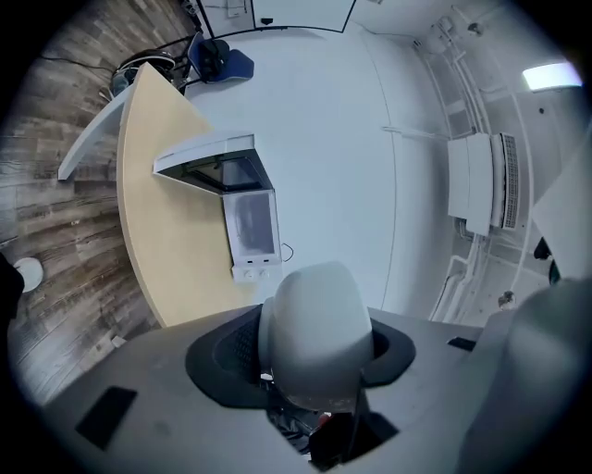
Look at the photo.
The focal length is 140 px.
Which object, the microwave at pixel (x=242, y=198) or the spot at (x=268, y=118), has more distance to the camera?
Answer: the spot at (x=268, y=118)
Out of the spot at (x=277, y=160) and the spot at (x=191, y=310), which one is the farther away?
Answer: the spot at (x=277, y=160)
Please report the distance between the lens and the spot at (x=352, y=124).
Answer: 97.3 cm
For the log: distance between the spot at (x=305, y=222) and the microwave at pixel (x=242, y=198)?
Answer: 66.3 cm
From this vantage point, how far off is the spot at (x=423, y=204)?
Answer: 120.5 cm
